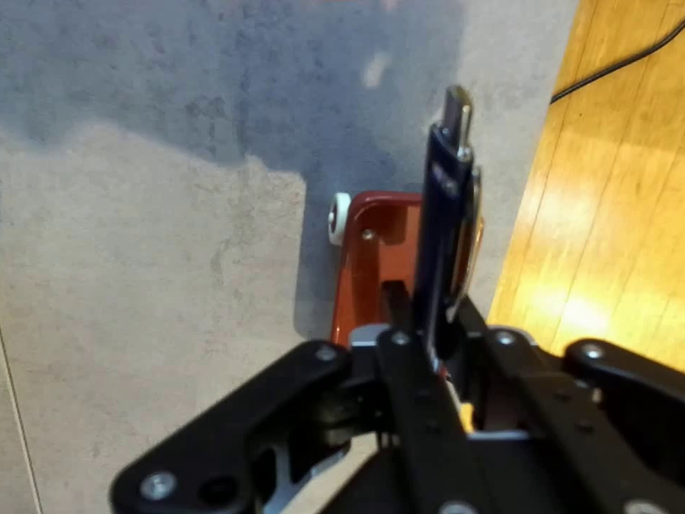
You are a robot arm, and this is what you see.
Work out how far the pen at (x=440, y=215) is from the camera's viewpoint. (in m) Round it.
0.13 m.

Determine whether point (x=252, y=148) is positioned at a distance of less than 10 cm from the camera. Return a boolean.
False

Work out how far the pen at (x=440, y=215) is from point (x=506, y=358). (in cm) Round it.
4 cm.

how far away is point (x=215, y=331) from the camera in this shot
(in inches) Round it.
9 in.

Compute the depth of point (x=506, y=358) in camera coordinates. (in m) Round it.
0.12 m.

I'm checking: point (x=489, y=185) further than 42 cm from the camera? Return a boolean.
False

